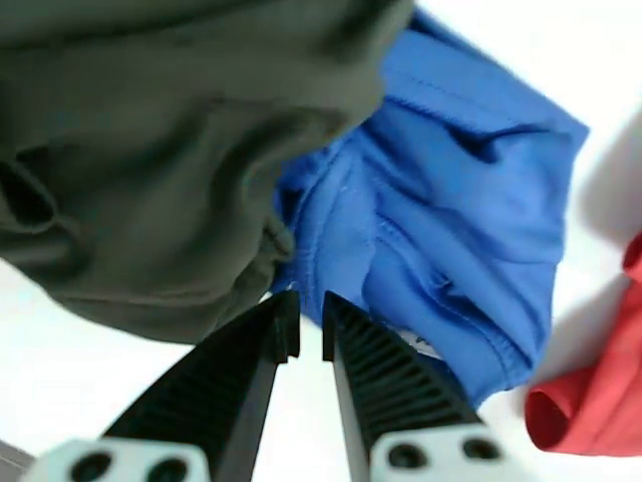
**Do you think the spot at (498,345) or the dark olive shirt at (151,151) is closer to the camera?**
dark olive shirt at (151,151)

**Do you think the spot at (633,106) or the spot at (39,295) is closer to the camera?**
spot at (633,106)

**Do you think the spot at (87,253) or the spot at (376,307) is closer to the camera?**
spot at (87,253)

**Do you think the blue shirt at (461,242) or the spot at (248,208) is closer to the camera?**
spot at (248,208)

**What distance is there between the blue shirt at (461,242) and the dark olive shirt at (151,151)? Answer in cm.**
9.6

**Depth to the spot at (514,171), please. Answer in cm.**
13.2

